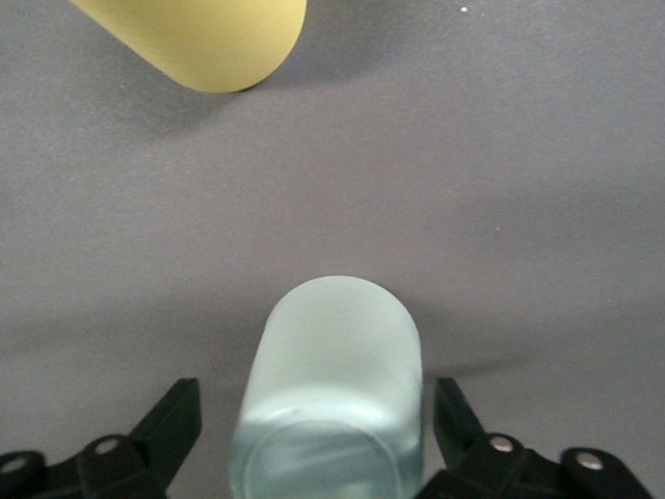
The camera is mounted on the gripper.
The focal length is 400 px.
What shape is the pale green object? It is roughly cylindrical.
Estimate, in the real 3D scene, the distance from the grey-green cup at x=333, y=395 to the surface at x=440, y=221. 99 mm.
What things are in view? Yellow cup-like object, pale green cup-like object, black gripper fingers, grey surface
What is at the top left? It is a yellow, rounded object that looks like a cup.
Which is nearer to the camera, would you say: the surface at x=123, y=247 or the surface at x=527, y=458? The surface at x=527, y=458.
depth from camera for the grey-green cup at x=333, y=395 111 mm.
Estimate how far from the lens the surface at x=401, y=479 is. 114 mm.
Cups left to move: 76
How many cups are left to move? 76 cups
